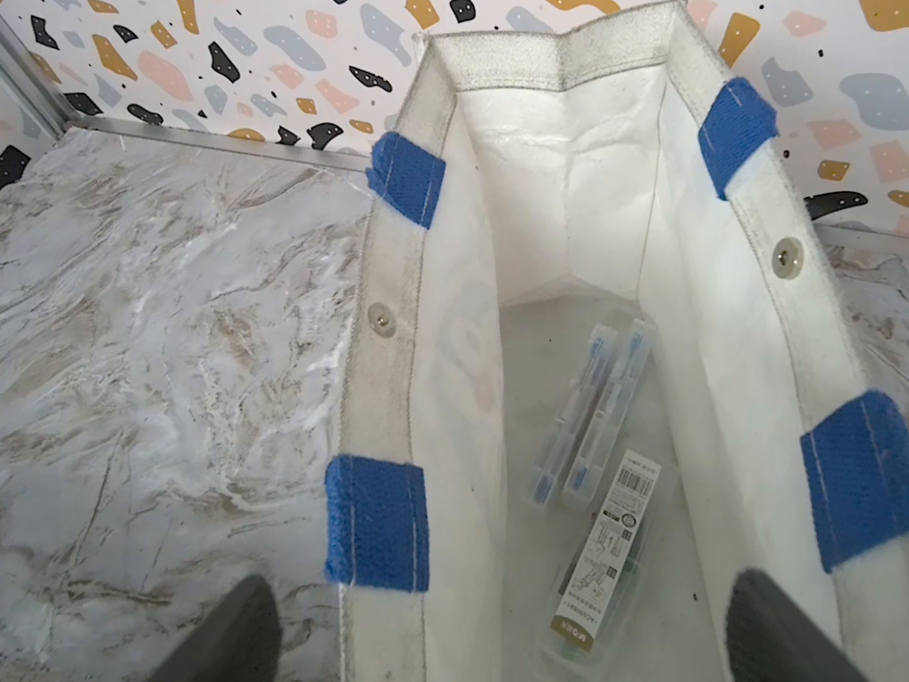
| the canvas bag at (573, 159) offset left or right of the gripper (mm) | right 38 |
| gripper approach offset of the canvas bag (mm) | 277 |
